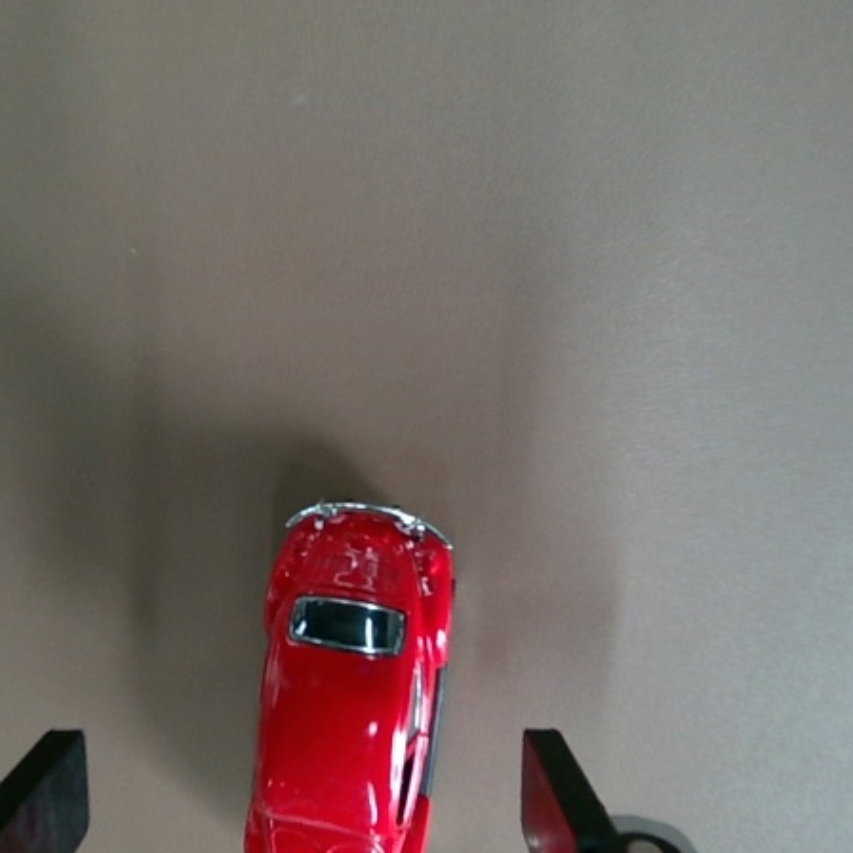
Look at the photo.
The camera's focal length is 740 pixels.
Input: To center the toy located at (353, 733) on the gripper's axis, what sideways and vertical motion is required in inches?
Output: Right: 0.4 inches, up: 0.3 inches
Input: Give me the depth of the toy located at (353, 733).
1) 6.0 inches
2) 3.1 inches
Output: 1
